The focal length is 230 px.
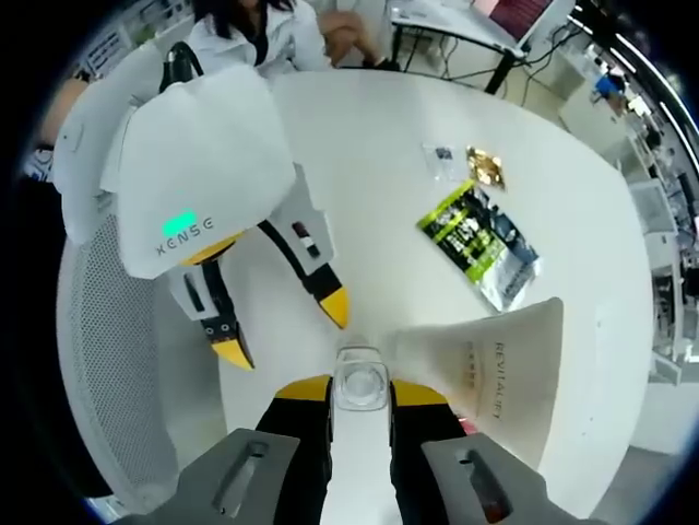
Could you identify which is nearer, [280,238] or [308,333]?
[280,238]

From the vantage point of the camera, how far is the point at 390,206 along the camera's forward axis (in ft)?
0.84

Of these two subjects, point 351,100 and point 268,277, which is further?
point 351,100

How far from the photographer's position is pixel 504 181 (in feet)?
0.92

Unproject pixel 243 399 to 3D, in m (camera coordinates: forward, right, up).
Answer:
(0.205, -0.134, -0.142)

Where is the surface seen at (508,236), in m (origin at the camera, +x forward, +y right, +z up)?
(0.257, 0.191, 0.047)

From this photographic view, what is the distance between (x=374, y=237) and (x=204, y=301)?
179 millimetres

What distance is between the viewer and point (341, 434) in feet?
0.67

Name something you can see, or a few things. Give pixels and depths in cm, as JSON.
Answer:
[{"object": "gold wrapper", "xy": [483, 165], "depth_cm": 28.0}, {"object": "sachet", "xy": [481, 243], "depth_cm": 25.3}, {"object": "white tube", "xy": [492, 366], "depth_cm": 7.5}]

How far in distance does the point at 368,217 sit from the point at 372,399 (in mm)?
195

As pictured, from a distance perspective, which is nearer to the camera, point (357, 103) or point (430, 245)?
point (430, 245)

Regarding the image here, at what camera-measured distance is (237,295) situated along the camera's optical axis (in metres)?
0.23

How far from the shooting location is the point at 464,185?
271 mm

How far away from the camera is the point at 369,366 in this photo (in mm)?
109

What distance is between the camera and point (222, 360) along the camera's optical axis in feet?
0.69

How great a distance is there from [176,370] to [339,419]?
8.12 inches

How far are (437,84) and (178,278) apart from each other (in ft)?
1.62

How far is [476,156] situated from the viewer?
0.28 meters
